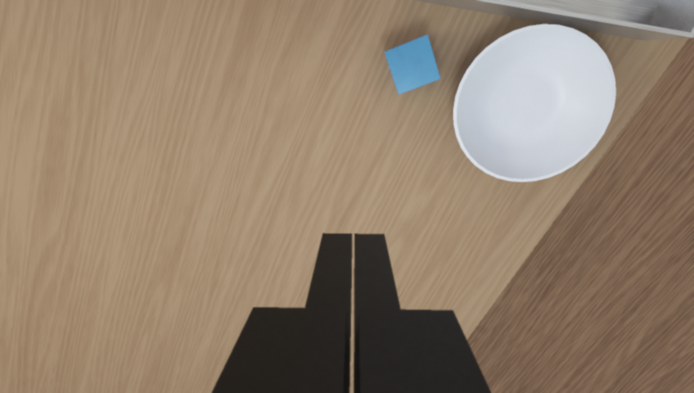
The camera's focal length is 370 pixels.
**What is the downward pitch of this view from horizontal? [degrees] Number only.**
69

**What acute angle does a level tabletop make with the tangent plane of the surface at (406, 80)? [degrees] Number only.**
0

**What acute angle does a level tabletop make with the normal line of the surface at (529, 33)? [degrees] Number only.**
30

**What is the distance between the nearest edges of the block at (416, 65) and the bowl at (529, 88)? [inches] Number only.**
0.7

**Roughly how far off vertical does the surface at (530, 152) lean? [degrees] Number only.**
49

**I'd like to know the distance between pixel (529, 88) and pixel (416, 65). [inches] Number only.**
4.9

